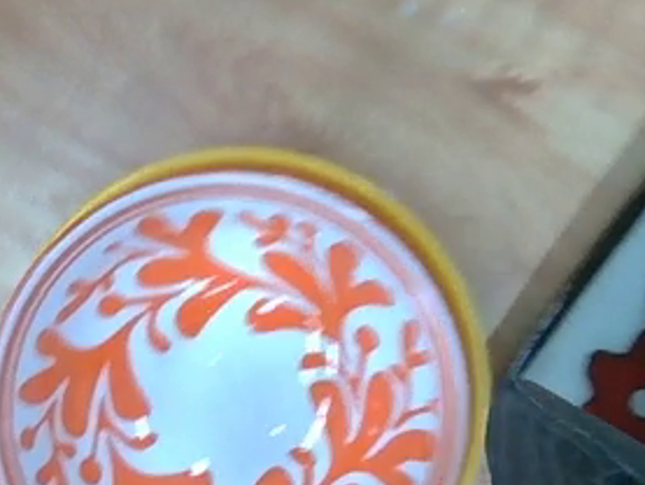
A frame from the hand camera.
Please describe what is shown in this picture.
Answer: A round white dish with an orange leafy pattern and a yellow rim rests on a light wood-like surface, beside a partly visible dark-edged object with a white and red design.
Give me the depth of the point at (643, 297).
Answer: approx. 289 mm
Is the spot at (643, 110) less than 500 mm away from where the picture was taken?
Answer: yep
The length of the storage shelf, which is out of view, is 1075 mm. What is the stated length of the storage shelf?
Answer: The stated length of the storage shelf is 1075 mm.
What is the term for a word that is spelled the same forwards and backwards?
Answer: A palindrome
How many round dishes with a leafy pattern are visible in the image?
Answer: One round dish
